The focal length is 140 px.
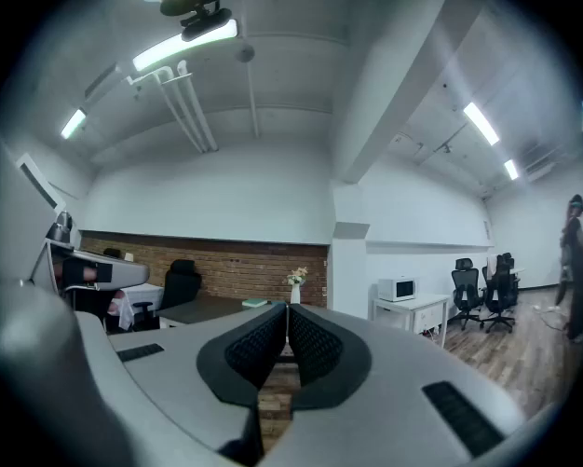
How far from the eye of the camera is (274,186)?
1.674m

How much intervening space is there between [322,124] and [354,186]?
1.089m

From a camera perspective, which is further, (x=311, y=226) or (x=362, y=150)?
(x=311, y=226)

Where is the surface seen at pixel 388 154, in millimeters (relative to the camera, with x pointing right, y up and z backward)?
(1759, 1433, -2050)

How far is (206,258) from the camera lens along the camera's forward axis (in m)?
1.523

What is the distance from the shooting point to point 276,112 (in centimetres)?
154.8

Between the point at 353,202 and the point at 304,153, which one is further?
the point at 304,153

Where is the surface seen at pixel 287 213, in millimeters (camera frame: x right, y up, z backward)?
(-49, 225, -1599)

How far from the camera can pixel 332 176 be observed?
1.787 metres

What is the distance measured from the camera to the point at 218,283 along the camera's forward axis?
146.5 centimetres

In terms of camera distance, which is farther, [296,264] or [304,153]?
[304,153]

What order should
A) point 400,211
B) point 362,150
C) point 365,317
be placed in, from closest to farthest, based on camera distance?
point 362,150 < point 365,317 < point 400,211

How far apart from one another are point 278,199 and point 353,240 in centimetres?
99.1

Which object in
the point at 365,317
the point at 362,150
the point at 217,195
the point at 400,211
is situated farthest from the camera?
the point at 400,211

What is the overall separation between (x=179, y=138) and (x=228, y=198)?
5.180ft

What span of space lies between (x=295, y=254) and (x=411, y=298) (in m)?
1.462

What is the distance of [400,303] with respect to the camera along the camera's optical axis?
1160mm

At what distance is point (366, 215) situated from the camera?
1.441 metres

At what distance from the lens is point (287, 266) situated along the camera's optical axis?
1589 millimetres

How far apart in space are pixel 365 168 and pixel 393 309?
1488 millimetres

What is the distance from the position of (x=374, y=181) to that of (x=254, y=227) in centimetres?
182.1

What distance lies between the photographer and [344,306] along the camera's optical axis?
1.329 meters

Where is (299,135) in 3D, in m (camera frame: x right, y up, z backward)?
(0.125, 1.526, -1.931)
